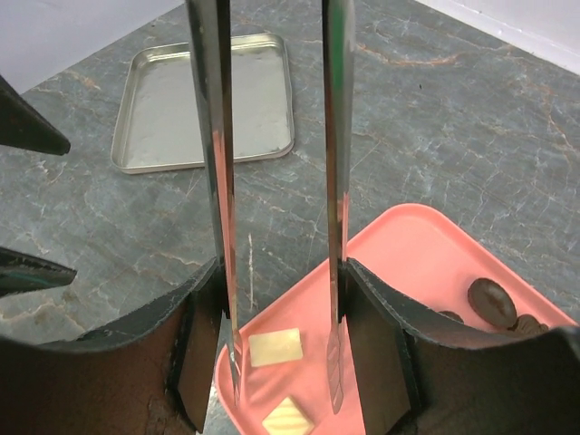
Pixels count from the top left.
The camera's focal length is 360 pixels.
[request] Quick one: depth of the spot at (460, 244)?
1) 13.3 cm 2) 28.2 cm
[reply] 2
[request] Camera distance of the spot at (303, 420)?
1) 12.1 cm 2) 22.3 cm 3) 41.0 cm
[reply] 2
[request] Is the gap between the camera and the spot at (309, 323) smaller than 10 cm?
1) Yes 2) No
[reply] 2
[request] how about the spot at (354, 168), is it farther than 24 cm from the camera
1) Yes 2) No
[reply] 1
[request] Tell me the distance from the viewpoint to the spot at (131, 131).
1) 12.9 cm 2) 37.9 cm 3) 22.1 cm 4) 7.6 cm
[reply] 2
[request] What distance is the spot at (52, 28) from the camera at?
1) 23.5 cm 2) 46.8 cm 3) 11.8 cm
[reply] 2
